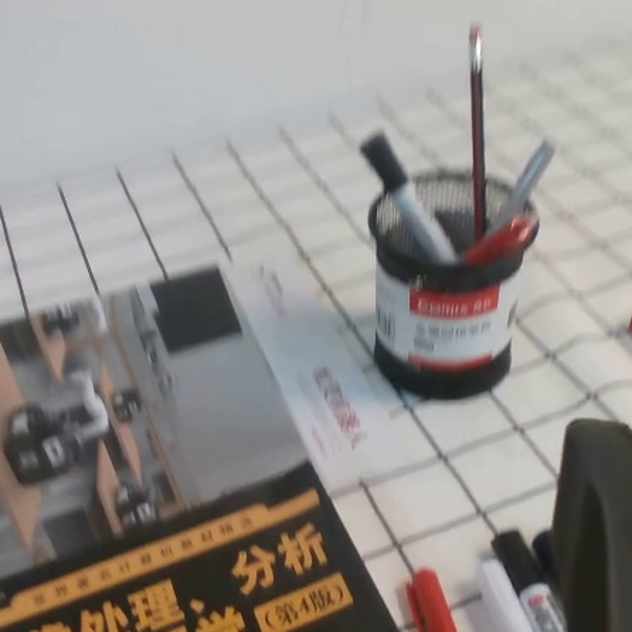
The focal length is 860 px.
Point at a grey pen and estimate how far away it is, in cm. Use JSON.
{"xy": [539, 163], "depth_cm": 45.6}
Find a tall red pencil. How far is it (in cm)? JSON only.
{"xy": [479, 182], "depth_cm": 44.5}
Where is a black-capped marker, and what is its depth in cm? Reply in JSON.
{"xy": [542, 610], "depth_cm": 38.8}
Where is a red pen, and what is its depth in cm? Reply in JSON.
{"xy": [428, 610], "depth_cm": 39.4}
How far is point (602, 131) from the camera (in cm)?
75.0
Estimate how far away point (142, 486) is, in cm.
47.6
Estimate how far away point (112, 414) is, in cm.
52.1
